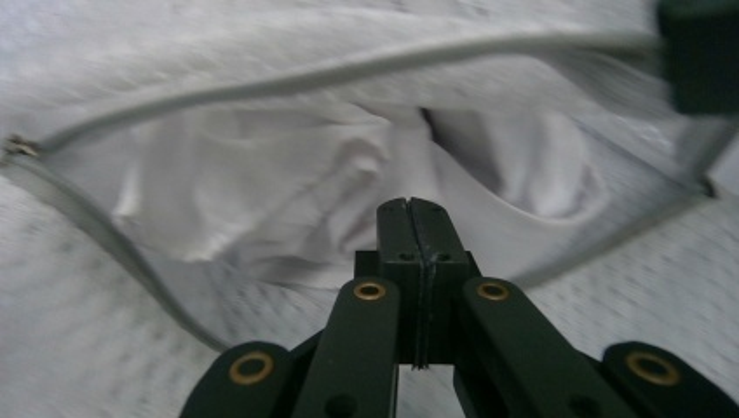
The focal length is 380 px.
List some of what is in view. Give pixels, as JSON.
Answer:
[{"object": "grey zipper band", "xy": [288, 79]}]

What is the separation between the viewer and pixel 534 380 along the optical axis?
0.161ft

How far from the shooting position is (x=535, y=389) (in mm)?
48

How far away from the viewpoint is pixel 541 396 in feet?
0.154
